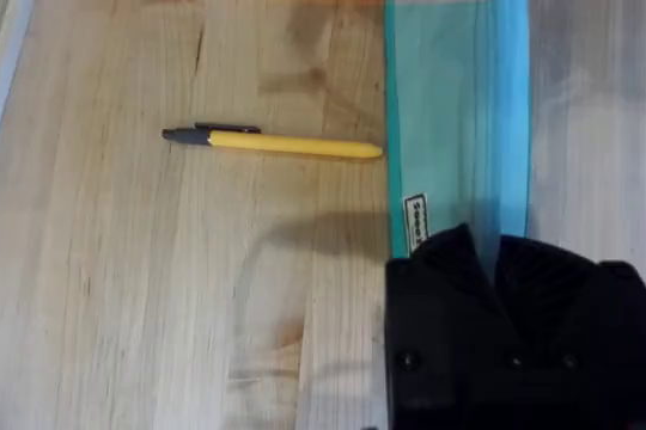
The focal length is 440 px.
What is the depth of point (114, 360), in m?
0.284
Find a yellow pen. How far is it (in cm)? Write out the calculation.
Pixel: (213, 135)
Edge pixels: (163, 130), (382, 149)
Apparent span = √((382 - 163)² + (149 - 130)²) = 220 px
Physical span ≈ 14.8 cm
Distance from the camera = focal length × physical span / apparent span = 440 × 14.8 / 220 = 29.6 cm
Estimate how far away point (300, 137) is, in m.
0.292
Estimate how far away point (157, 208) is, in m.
0.293
